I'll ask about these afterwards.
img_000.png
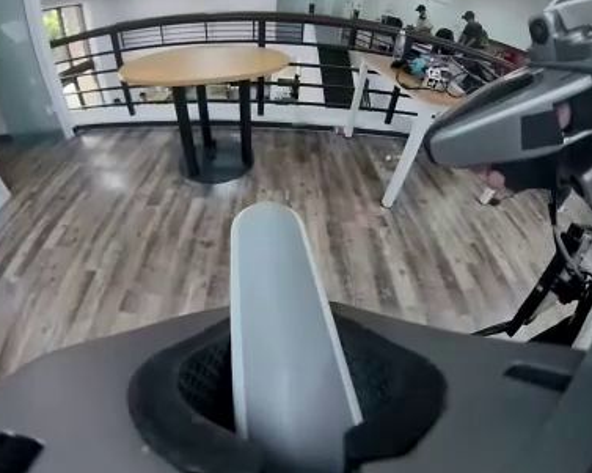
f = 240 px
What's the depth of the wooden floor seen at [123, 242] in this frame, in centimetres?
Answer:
Approximately 112 centimetres.
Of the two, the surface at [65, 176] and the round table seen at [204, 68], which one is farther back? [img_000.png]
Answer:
The surface at [65, 176].
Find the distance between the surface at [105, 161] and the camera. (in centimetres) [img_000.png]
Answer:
Approximately 151 centimetres.
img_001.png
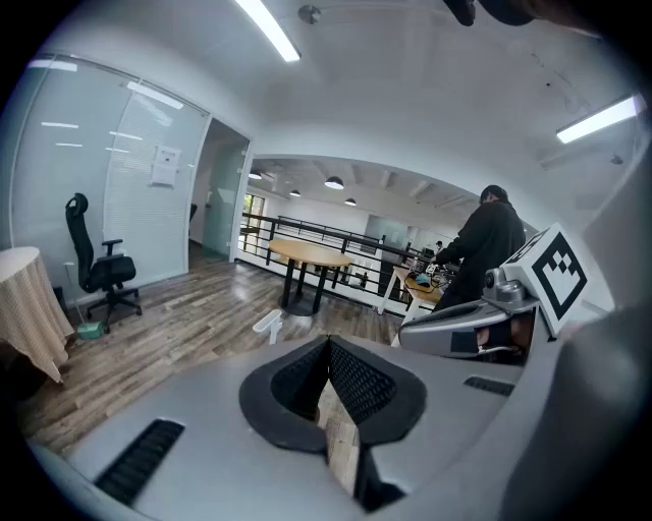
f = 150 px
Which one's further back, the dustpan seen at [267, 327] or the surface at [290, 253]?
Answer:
The surface at [290, 253].
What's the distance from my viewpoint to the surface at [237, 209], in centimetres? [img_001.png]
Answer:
Approximately 251 centimetres.
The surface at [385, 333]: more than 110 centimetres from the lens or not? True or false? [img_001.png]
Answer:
True.
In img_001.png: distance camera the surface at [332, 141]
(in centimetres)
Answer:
Approximately 208 centimetres.
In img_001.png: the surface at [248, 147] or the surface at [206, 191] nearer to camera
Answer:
The surface at [248, 147].
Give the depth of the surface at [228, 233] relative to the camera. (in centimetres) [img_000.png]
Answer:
Approximately 125 centimetres.
